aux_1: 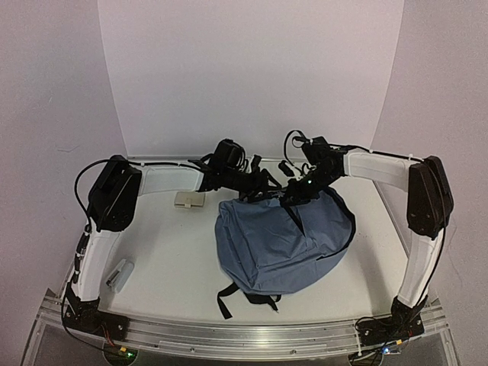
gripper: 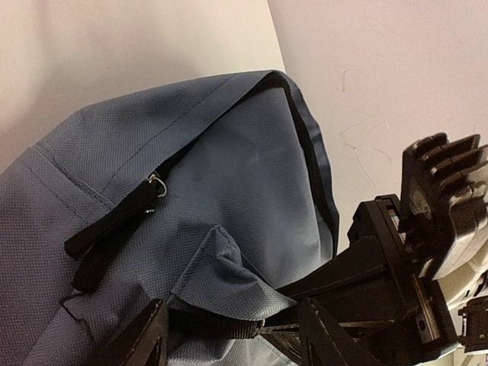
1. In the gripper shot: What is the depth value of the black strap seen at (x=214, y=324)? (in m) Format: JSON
{"estimate_m": 0.094}
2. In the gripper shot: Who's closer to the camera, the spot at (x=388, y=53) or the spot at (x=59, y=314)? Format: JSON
{"estimate": "spot at (x=59, y=314)"}
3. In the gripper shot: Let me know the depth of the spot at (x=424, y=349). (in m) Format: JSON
{"estimate_m": 0.085}
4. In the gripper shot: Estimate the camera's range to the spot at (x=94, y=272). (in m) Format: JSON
{"estimate_m": 0.081}
